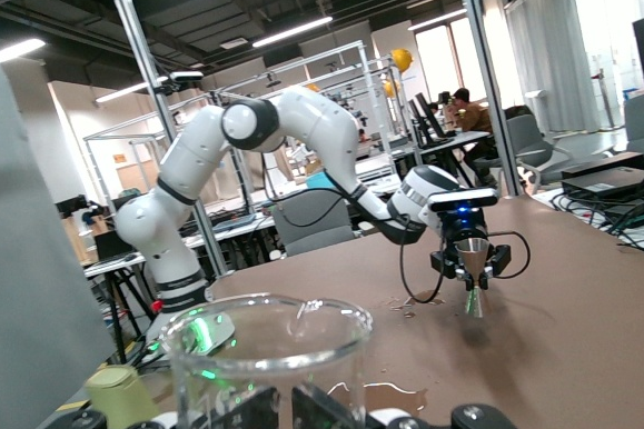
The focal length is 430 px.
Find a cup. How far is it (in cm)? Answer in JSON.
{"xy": [259, 361], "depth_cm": 9.2}
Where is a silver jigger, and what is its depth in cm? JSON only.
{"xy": [472, 248], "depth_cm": 72.0}
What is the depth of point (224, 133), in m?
0.921
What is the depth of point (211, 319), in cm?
12.2
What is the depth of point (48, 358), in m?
1.555
